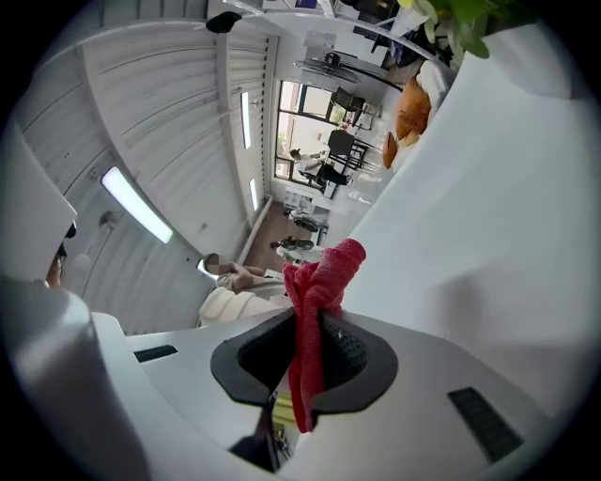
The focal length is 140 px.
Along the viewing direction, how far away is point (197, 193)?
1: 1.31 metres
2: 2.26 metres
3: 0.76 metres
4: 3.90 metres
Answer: 2
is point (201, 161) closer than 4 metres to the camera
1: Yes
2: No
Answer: 1
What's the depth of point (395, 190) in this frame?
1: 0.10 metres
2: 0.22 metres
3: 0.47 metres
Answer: 2
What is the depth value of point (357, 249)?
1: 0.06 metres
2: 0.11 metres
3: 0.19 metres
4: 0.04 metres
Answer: 2
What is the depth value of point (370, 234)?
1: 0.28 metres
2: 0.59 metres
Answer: 1
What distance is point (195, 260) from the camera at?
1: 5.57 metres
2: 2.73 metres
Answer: 2
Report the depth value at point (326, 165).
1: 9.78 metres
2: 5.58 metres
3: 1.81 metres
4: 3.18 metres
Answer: 4
